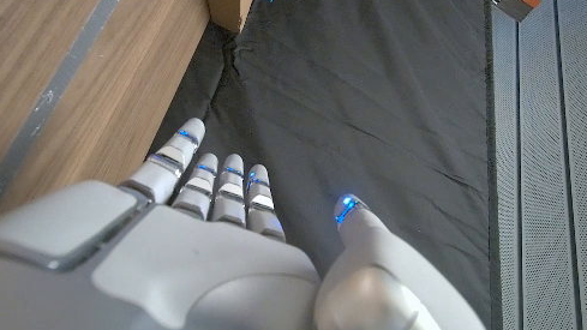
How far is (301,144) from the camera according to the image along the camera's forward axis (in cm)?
57.6

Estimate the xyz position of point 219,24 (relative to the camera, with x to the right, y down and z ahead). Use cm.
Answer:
(-15.3, -26.5, 52.7)

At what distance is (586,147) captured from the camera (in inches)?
49.39

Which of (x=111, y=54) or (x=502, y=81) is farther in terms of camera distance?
(x=502, y=81)

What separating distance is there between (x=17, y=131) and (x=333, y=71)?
60.5cm

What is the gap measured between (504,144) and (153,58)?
187.5 centimetres

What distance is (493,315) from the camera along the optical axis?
65.9cm

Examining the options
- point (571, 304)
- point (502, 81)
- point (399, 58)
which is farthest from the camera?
point (502, 81)

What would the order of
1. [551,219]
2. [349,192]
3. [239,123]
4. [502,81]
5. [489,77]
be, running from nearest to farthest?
[239,123] → [349,192] → [489,77] → [551,219] → [502,81]

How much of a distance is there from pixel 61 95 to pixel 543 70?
210.6cm

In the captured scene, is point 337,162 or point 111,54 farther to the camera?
point 337,162

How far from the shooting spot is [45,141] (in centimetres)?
18.8

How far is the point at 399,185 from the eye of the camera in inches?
25.56

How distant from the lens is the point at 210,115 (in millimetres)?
520

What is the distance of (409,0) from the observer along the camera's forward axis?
850 mm

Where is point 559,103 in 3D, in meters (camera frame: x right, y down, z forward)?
(1.341, -0.288, 1.408)

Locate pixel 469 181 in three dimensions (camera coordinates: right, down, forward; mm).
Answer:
(473, 41, 744)

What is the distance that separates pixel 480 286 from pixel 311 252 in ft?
1.468

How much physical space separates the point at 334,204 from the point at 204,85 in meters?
0.350

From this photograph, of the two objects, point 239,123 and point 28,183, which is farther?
point 239,123

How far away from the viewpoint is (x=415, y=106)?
739 mm

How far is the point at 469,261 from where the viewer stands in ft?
2.211

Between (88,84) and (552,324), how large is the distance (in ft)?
5.556
